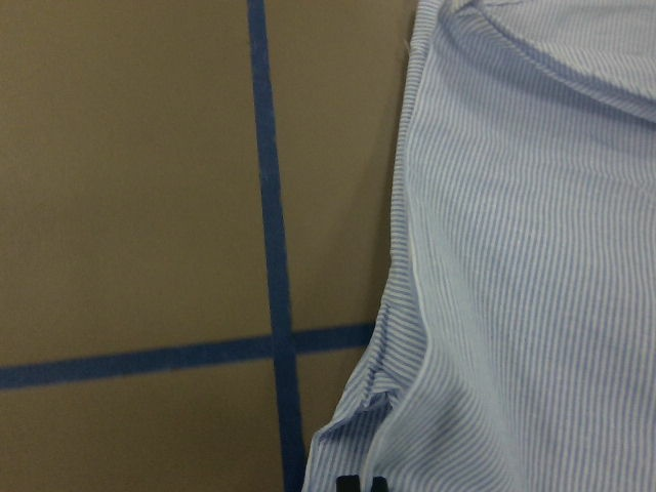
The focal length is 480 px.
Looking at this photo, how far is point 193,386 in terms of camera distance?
0.674 feet

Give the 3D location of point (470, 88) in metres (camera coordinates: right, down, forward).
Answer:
(0.076, -0.085, 0.254)

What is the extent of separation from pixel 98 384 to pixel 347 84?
18.9 cm

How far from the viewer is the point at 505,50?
25.7cm

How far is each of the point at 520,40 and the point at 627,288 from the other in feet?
0.453

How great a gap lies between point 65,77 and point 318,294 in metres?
0.186

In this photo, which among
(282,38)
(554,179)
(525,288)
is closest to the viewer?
(525,288)

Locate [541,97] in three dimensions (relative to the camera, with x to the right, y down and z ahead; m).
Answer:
(0.112, -0.079, 0.250)

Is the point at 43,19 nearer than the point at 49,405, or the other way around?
the point at 49,405

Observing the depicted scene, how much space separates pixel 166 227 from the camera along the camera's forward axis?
0.229 meters

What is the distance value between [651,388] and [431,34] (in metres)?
0.203

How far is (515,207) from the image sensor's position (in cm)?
22.9

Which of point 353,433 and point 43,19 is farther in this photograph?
point 43,19

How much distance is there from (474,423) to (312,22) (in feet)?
0.731

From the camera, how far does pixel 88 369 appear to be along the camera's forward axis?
0.208 metres

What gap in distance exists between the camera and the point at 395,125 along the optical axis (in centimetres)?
24.6

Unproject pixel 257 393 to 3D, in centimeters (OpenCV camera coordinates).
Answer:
(-3.0, 6.2, 20.4)

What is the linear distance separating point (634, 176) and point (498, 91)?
0.261 feet

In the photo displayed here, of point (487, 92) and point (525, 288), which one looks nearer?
point (525, 288)

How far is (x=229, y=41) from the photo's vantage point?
0.872ft

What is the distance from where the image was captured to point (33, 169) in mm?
242

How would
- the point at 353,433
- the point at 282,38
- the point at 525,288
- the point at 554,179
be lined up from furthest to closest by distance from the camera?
the point at 282,38
the point at 554,179
the point at 525,288
the point at 353,433

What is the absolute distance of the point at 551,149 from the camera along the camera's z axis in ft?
0.793
